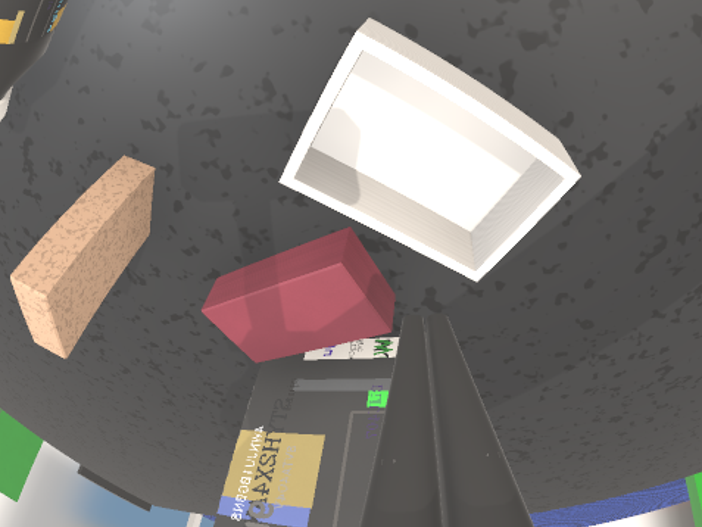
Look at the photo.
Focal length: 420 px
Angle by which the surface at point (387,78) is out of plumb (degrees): 90
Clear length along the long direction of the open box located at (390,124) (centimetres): 7
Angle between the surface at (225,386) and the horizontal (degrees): 0
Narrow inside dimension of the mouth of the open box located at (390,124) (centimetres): 5
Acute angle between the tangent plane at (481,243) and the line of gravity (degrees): 0
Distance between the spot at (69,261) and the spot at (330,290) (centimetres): 10
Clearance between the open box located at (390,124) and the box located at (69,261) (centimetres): 7
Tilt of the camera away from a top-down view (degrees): 43
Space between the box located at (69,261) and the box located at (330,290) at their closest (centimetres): 4
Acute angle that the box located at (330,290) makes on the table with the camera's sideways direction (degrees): 30
